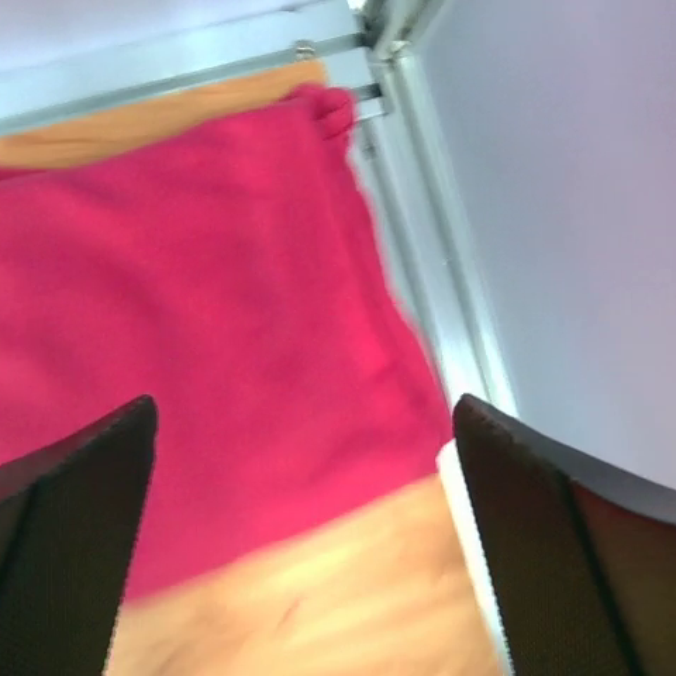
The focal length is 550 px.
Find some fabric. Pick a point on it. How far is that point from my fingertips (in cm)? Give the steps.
Where the fingertips would meet: pixel (306, 410), depth ≈ 14.9 cm
Fabric: pixel (196, 271), depth ≈ 27.2 cm
Forward = object depth - fingertip depth = 27.2 - 14.9 = 12.3 cm
Right of the fingertips ≈ -5.6 cm
Down from the fingertips ≈ -5.2 cm
Total distance = sqrt(forward^2 + right^2 + down^2) = sqrt(12.3^2 + (-5.6)^2 + (-5.2)^2) = 14.5 cm
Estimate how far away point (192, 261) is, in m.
0.27
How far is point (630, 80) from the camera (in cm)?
17.3
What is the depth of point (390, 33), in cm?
30.0
